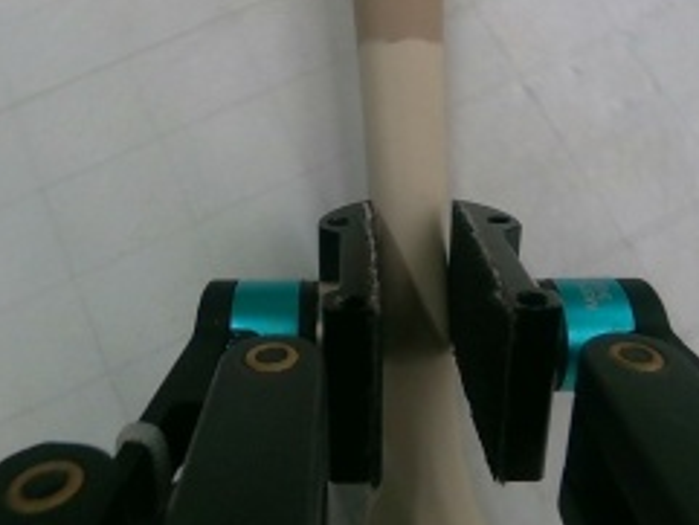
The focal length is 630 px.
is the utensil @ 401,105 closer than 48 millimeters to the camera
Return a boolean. False
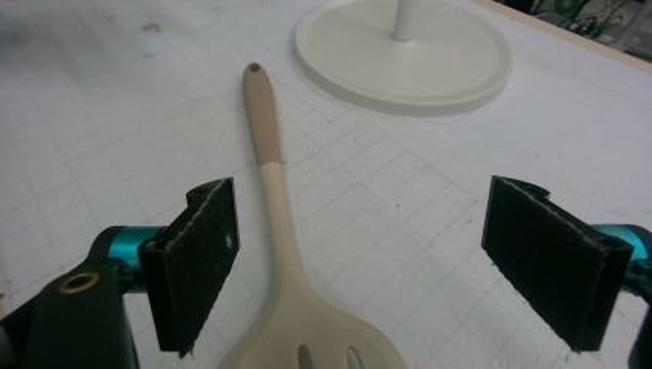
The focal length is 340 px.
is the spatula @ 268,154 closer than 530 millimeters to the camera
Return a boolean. True
